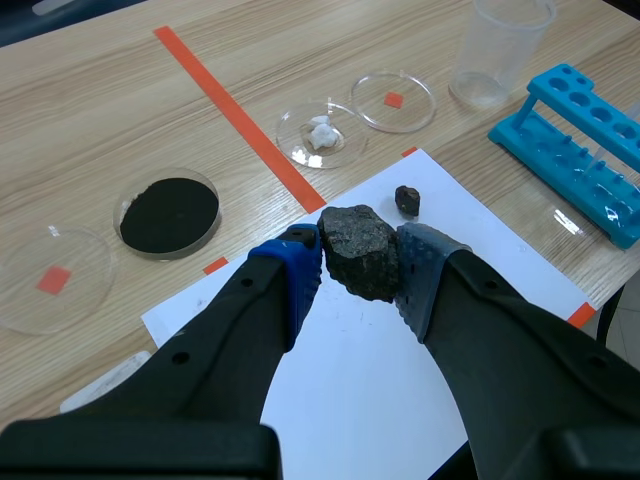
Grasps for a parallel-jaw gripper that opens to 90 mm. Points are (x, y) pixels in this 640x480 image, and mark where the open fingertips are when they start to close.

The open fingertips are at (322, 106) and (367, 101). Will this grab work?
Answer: No

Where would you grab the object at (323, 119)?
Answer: [[296, 138], [344, 131]]

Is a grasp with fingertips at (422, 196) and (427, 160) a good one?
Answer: No

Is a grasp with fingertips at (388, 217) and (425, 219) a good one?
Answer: No

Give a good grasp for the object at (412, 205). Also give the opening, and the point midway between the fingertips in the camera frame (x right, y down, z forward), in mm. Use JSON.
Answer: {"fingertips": [[380, 196], [430, 214]], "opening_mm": 47, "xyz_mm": [73, -38, 352]}

